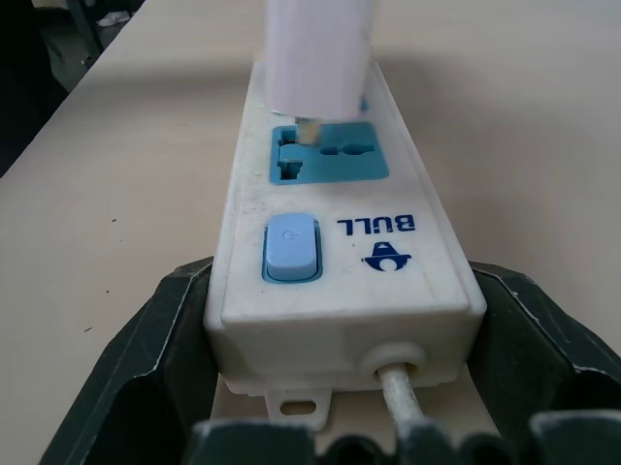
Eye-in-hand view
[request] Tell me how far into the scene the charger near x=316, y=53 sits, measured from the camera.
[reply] 3.0 in.
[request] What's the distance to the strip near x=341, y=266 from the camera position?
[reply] 3.2 in.
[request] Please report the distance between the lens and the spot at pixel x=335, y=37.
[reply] 2.9 in.
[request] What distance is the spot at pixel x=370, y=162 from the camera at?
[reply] 4.2 in.
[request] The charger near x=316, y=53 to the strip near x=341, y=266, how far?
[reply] 1.7 in.
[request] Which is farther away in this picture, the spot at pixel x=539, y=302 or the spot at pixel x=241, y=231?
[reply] The spot at pixel x=241, y=231.
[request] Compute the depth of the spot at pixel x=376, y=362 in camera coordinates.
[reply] 3.1 in.
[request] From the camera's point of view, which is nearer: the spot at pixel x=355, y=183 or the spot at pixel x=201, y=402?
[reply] The spot at pixel x=201, y=402.
